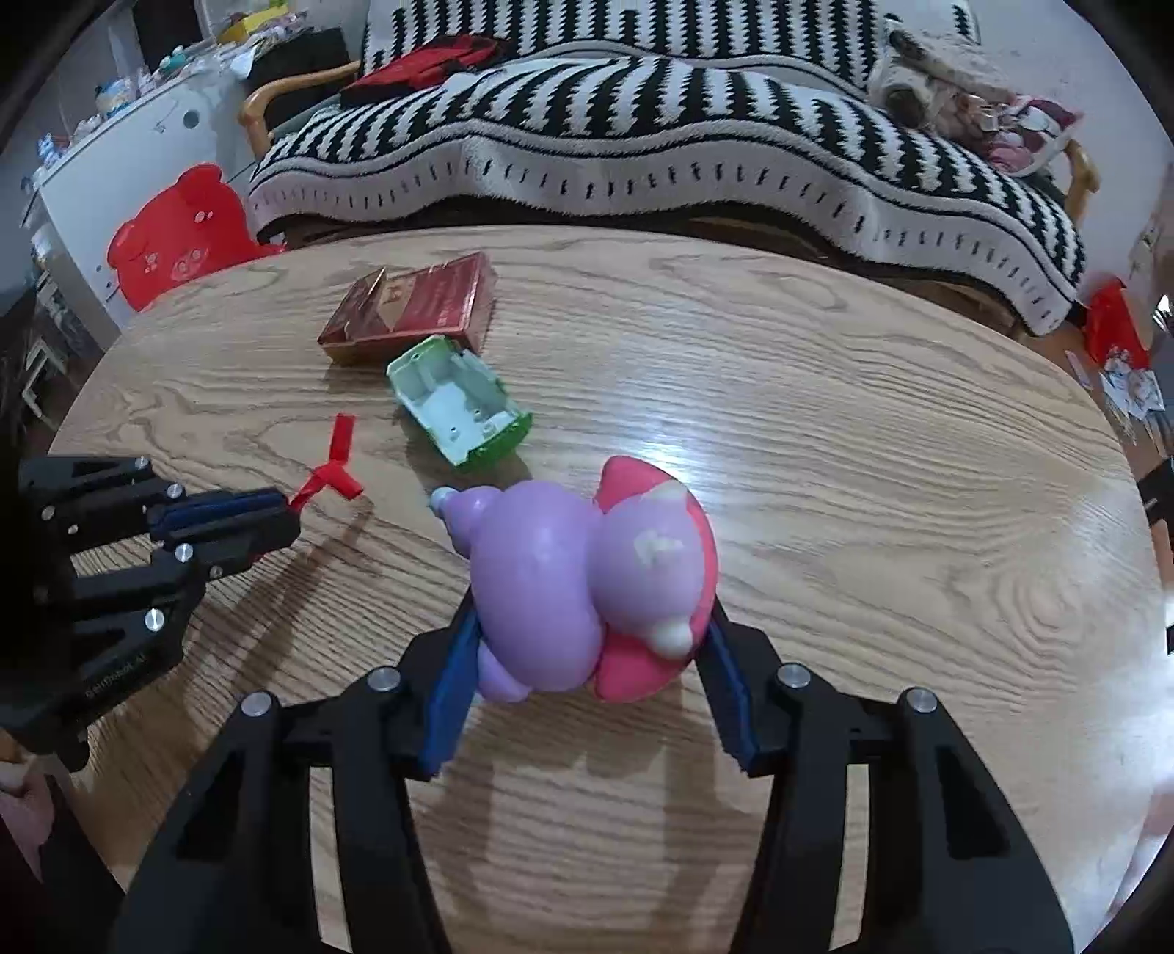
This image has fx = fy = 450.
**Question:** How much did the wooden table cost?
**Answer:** I can't tell the table's price from a photo.

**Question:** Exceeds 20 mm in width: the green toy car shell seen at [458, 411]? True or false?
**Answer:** True

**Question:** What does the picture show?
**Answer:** A gripper holds a purple and pink toy above a wooden table with a red box, a green and white plastic shell and a red strip, while a second gripper is at the left and a covered sofa is behind.

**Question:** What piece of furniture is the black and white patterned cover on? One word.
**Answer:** Sofa

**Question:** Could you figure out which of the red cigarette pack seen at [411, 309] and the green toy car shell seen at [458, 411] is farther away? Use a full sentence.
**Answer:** Between the red cigarette pack seen at [411, 309] and the green toy car shell seen at [458, 411], the one lying at greater depth is the red cigarette pack.

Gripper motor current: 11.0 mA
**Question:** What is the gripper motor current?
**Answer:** 11.0 mA

